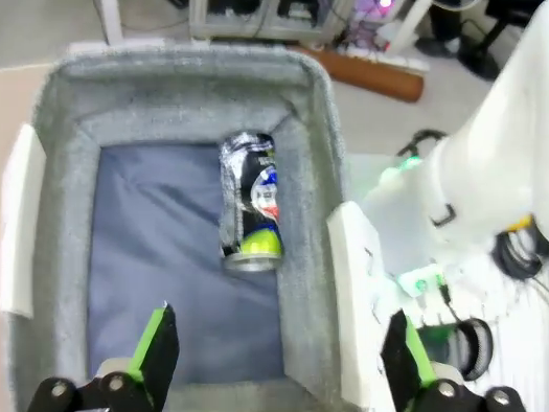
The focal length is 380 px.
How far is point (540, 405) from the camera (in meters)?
0.486

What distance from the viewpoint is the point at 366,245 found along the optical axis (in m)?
0.255

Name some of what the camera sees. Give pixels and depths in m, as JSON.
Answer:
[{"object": "crushed dark can", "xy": [249, 208], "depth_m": 0.293}, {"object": "grey basket", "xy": [179, 72], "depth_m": 0.290}]

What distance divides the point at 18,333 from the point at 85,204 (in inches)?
5.40

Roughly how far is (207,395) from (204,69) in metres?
0.258

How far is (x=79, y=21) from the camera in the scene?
1487 millimetres

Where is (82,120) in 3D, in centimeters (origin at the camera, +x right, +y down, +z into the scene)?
(-17.4, -8.0, 31.1)

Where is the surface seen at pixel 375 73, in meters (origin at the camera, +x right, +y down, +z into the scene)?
(0.440, -0.571, 1.536)

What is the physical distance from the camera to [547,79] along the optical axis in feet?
0.677

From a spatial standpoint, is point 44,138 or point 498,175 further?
point 498,175

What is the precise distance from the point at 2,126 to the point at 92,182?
5.64 inches

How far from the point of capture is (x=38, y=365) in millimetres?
209

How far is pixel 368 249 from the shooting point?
0.842 feet

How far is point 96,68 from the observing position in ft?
0.876

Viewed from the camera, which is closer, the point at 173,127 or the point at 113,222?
the point at 113,222

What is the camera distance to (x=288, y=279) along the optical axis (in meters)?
0.314

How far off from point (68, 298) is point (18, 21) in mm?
1908

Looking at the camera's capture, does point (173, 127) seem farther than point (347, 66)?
No
